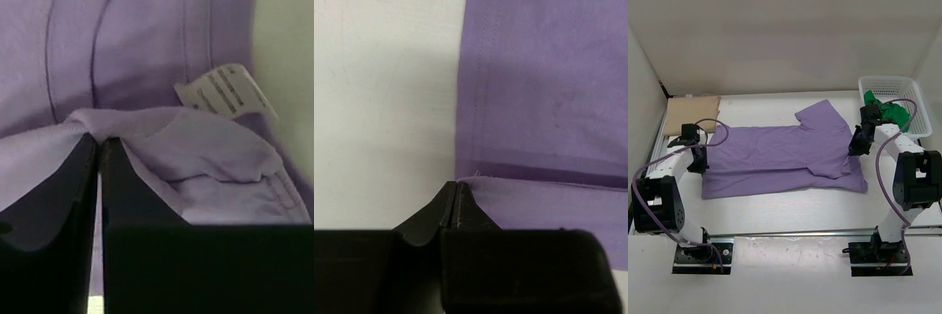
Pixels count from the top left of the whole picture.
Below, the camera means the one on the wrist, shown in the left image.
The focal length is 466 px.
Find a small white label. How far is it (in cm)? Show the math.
Pixel: (225, 90)
Opposite edges: (175, 90), (262, 93)
Size in the image = √((262 - 175)² + (93 - 90)²) = 87 px
Physical size ≈ 3.5 cm
Depth = focal length × physical size / size in the image = 466 × 3.5 / 87 = 18.7 cm
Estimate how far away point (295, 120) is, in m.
0.191
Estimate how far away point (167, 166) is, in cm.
18.8
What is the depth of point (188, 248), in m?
0.032
